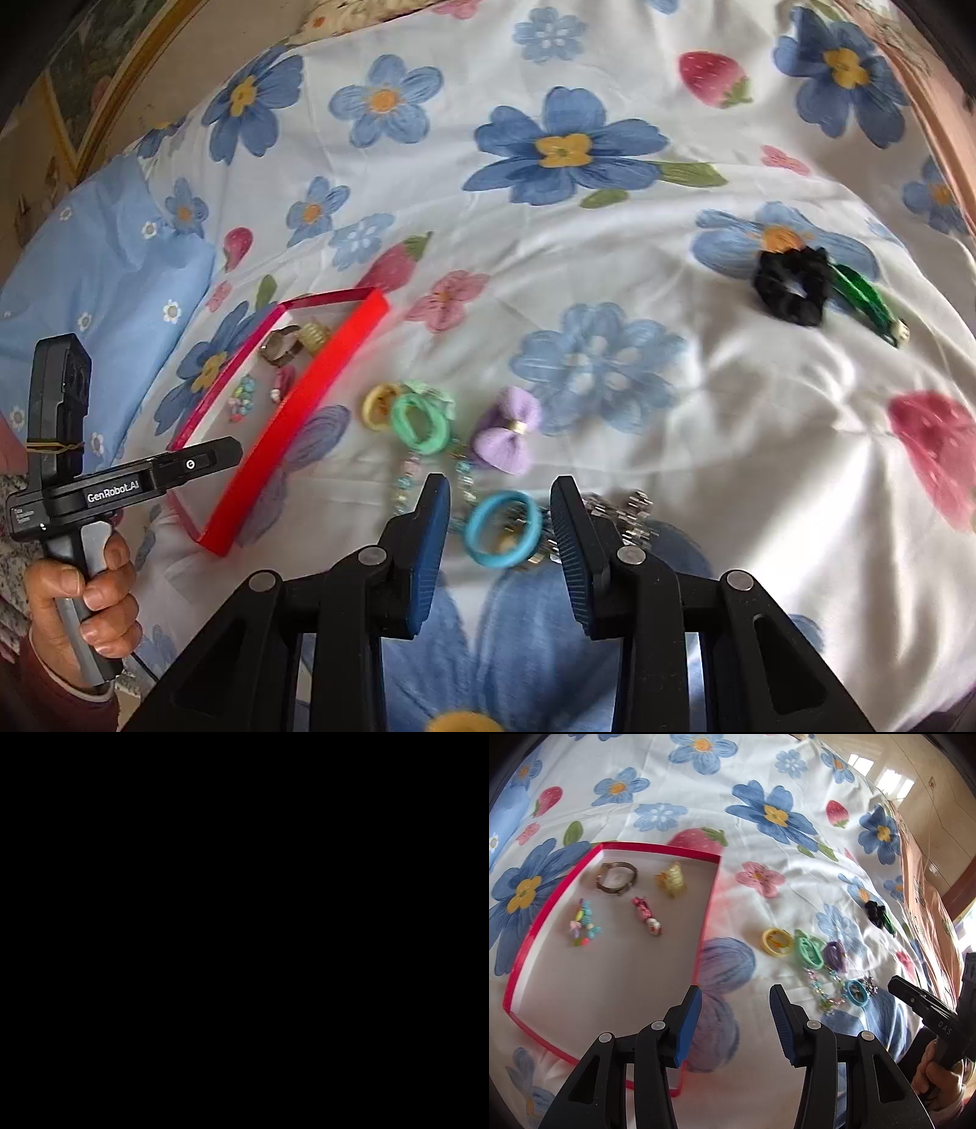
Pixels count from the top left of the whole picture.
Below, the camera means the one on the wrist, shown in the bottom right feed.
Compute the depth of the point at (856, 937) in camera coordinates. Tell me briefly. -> I'd estimate 28.1 cm.
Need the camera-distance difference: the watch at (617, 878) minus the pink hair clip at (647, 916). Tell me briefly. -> Roughly 3.1 cm farther from the camera.
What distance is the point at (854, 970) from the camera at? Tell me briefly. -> Close to 23.4 cm.
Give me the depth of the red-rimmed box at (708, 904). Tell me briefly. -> Estimated at 19.0 cm.
